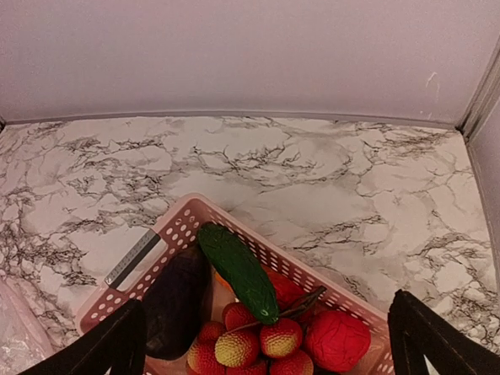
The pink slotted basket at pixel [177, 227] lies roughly 25 cm from the fingertips.
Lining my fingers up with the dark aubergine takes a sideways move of 9 cm left.
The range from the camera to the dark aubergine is 27 cm.
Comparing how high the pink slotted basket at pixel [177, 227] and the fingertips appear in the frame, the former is higher.
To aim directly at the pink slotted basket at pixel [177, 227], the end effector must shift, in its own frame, down.
